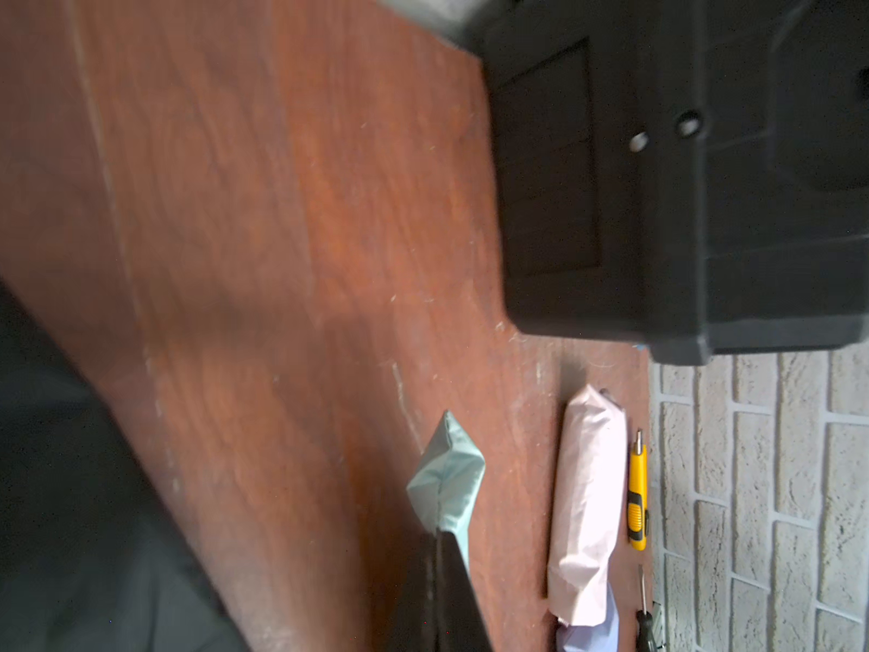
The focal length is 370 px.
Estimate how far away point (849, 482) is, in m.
0.457
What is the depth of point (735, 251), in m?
0.158
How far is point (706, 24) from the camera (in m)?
0.148
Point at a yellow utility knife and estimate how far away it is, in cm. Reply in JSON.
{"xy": [639, 456], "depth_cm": 47.3}
